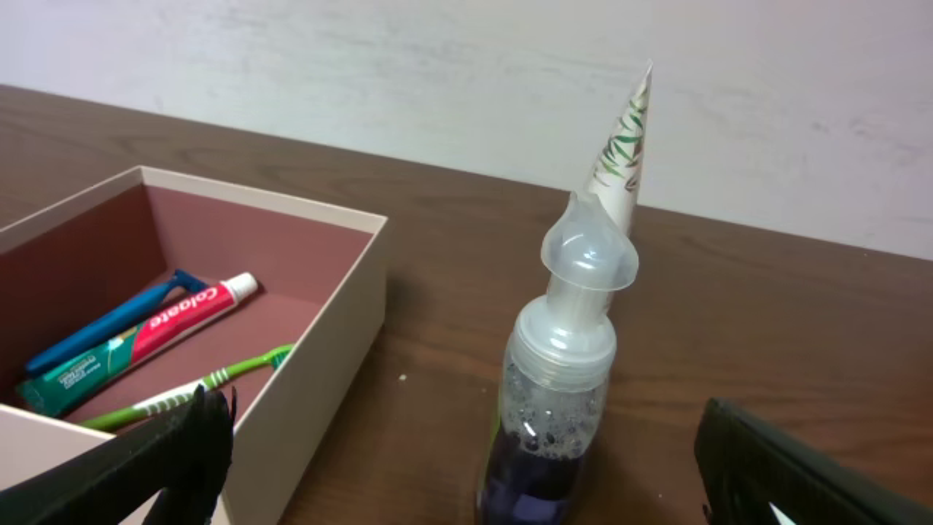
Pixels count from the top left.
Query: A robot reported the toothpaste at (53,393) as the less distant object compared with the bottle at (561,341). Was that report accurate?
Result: no
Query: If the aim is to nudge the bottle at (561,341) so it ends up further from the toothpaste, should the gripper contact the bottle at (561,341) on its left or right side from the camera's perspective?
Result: left
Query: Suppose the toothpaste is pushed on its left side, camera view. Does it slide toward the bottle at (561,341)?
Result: yes
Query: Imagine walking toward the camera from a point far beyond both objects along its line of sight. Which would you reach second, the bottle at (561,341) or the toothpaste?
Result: the bottle
